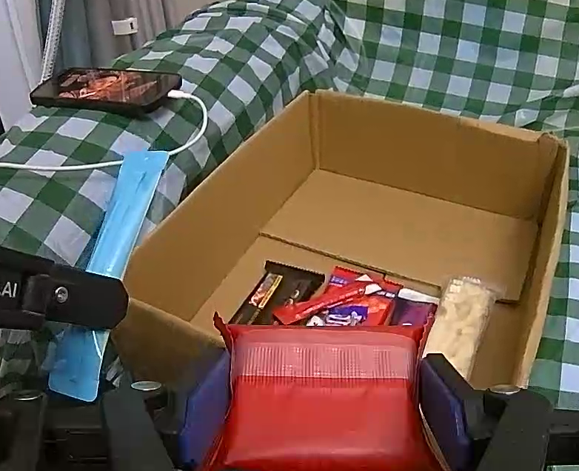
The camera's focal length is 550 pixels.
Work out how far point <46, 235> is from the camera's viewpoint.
about 41.2 cm
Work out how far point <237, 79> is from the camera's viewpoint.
about 63.0 cm
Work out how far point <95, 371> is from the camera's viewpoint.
about 19.3 cm
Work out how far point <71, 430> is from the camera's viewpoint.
about 8.6 cm
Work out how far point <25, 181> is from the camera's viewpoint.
about 43.1 cm
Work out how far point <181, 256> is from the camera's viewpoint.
about 44.4 cm
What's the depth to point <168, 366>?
about 37.1 cm
